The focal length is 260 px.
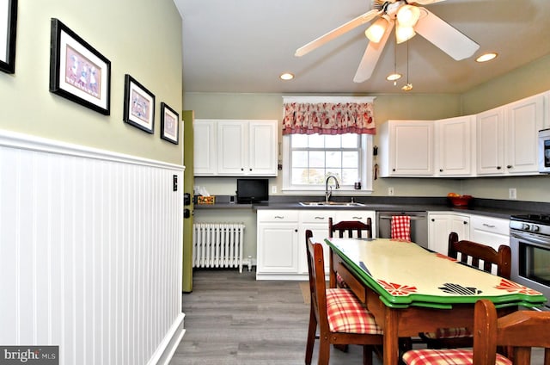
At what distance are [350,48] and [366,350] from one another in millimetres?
2596

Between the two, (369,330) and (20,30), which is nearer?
(20,30)

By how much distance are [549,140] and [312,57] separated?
2.38 metres

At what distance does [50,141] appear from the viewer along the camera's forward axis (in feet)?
2.64

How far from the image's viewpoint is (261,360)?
1817mm

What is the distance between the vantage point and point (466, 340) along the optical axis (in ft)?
4.91

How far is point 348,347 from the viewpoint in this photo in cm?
198

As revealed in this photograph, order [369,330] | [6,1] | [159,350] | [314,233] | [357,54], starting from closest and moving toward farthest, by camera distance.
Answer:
[6,1] → [369,330] → [159,350] → [357,54] → [314,233]

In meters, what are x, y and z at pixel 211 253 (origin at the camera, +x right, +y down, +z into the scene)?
(-0.87, 0.98, 3.63)

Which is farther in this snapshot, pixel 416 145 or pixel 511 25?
pixel 416 145

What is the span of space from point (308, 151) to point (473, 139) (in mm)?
2165

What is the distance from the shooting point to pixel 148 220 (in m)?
1.54

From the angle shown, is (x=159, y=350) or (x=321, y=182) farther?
(x=321, y=182)

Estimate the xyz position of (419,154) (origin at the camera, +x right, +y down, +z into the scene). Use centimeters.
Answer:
(202, -39, 366)

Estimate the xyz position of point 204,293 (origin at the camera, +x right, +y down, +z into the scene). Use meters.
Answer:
(-0.78, 1.22, 2.88)

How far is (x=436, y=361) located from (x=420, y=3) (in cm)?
179

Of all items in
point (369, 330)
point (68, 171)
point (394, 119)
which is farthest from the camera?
point (394, 119)

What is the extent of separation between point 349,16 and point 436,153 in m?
2.40

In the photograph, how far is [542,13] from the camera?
2.11 m

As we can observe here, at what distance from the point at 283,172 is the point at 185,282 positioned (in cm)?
200

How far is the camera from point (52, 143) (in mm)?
812

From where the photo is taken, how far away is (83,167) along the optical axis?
98 centimetres

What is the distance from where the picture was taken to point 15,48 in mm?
714
